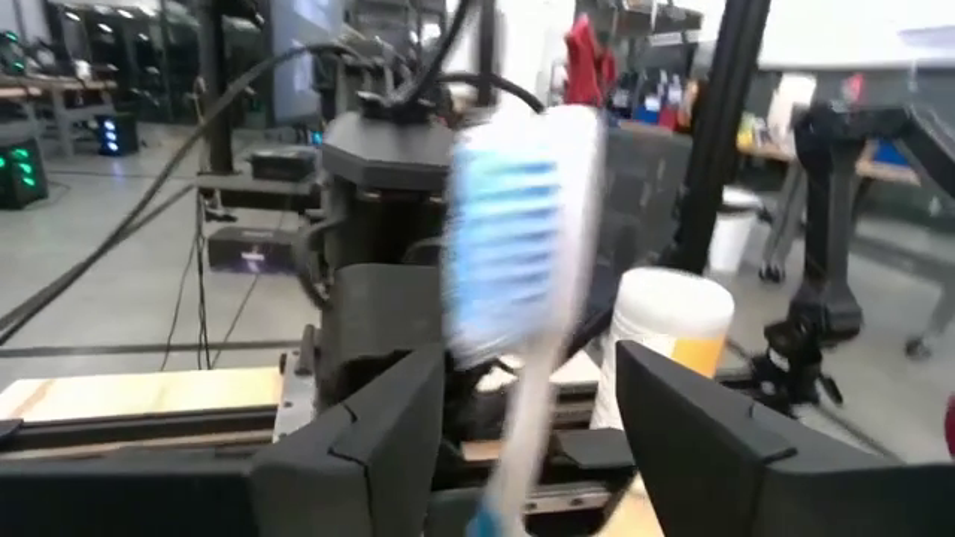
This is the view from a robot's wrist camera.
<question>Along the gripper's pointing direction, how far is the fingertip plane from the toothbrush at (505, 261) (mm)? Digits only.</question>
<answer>19</answer>
